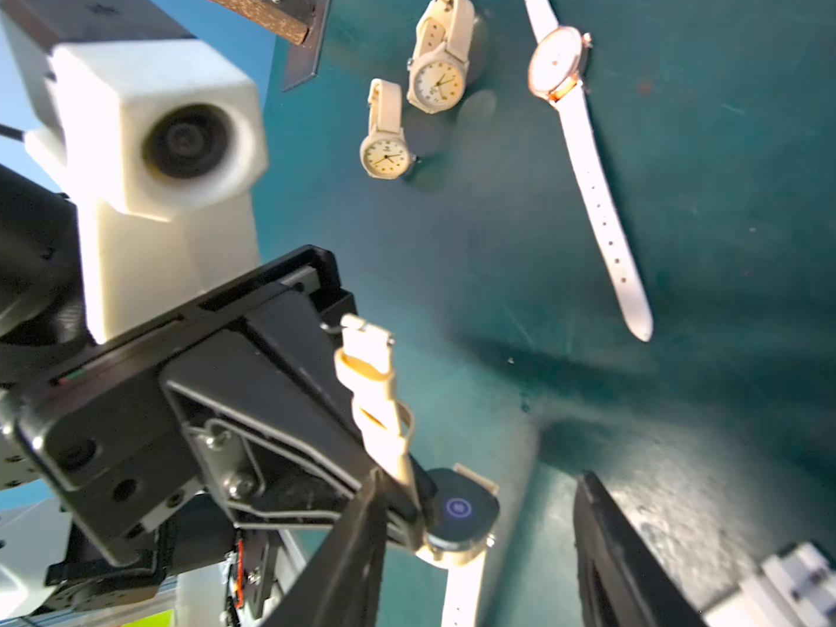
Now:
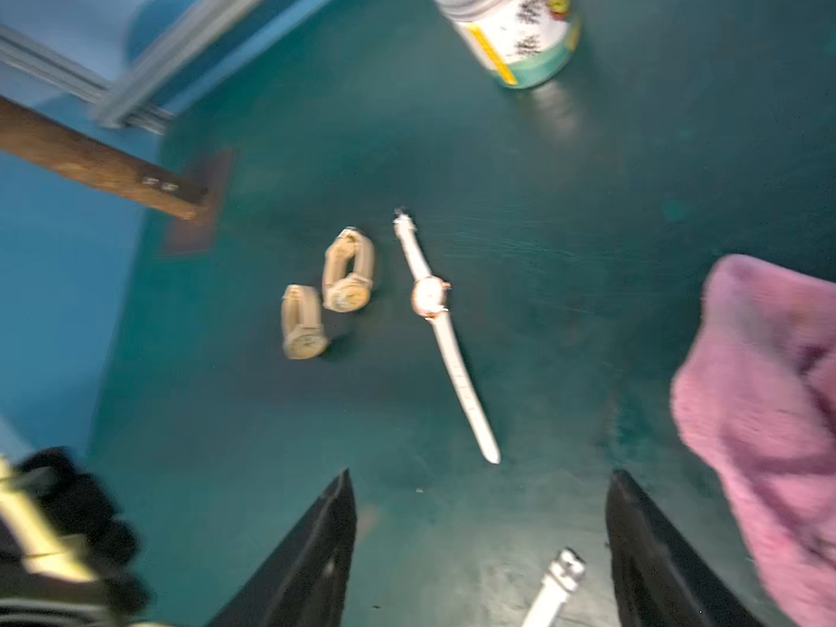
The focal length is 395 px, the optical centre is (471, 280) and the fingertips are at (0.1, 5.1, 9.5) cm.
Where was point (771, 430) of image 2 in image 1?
out of view
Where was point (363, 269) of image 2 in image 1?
[458, 40]
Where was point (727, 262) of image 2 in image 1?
out of view
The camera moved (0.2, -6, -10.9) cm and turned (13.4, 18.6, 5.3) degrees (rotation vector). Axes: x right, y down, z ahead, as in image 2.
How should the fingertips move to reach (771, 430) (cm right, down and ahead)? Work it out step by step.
Match in image 1: out of view, so can't triangulate
Estimated depth ≈ 16.0 cm
Right of the camera ≈ 12.2 cm
Down from the camera ≈ 5.7 cm
Offset = (right, down, depth) - fingertips = (12.2, 5.7, 16.0) - (0.1, 5.1, 9.5) = (12.1, 0.6, 6.5) cm
If I closed now, would that point be between the fingertips? no
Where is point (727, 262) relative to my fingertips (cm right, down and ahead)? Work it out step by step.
Match in image 1: out of view, so can't triangulate
Estimated depth ≈ 20.6 cm
Right of the camera = (x - centre x) * depth / focal length = (727 - 471) * 20.6 / 395 = 13.4 cm
Down from the camera = (y - centre y) * depth / focal length = (262 - 280) * 20.6 / 395 = -0.9 cm
Offset = (right, down, depth) - fingertips = (13.4, -0.9, 20.6) - (0.1, 5.1, 9.5) = (13.3, -6.0, 11.1) cm
If I closed now, would that point be between the fingertips? no
